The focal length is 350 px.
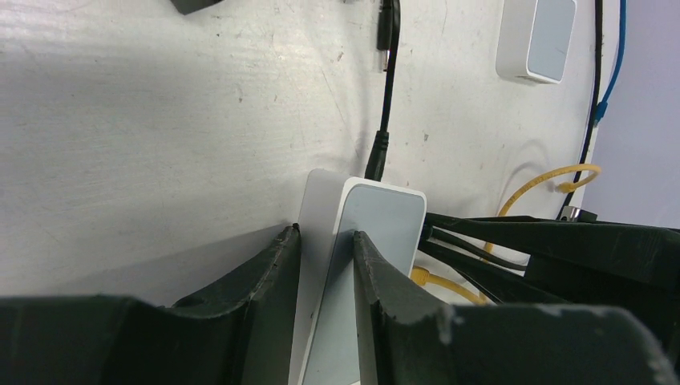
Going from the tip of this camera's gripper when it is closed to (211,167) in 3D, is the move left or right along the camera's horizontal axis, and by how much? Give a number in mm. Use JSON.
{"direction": "left", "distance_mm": 38}

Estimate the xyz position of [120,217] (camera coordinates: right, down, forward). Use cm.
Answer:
(-6.4, 0.6, 10.2)

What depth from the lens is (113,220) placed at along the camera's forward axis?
100mm

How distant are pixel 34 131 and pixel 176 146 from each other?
1.35 inches

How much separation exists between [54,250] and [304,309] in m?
0.09

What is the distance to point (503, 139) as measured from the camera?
0.997 feet

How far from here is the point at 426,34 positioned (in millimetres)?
189

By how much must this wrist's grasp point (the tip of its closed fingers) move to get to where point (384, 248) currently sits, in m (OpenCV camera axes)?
(0.027, 0.007, 0.015)

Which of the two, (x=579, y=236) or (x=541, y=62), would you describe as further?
(x=541, y=62)

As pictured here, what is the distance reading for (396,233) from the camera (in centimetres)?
16.8

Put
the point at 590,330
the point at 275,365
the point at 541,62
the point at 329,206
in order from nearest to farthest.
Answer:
the point at 590,330, the point at 275,365, the point at 329,206, the point at 541,62

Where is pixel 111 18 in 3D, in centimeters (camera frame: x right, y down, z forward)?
(-5.9, -4.7, 8.9)

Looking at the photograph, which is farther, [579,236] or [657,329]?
[579,236]

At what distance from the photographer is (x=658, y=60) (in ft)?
1.86

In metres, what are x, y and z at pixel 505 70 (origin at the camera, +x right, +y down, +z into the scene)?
(0.127, -0.096, 0.260)

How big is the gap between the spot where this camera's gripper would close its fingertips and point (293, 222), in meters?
0.01

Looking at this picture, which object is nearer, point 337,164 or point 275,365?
point 275,365

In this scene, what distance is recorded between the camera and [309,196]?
14.8 cm

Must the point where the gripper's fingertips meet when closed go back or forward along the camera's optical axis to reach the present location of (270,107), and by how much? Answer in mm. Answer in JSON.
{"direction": "back", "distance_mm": 20}

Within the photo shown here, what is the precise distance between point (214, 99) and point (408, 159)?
0.400 ft

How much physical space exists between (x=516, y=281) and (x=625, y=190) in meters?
0.63

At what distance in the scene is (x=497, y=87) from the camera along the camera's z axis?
0.27 m

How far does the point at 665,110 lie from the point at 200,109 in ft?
2.49

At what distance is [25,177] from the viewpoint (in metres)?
0.09

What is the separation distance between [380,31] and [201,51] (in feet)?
0.29

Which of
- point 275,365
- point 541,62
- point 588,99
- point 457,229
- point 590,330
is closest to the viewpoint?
point 590,330

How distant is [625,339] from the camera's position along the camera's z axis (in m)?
0.03
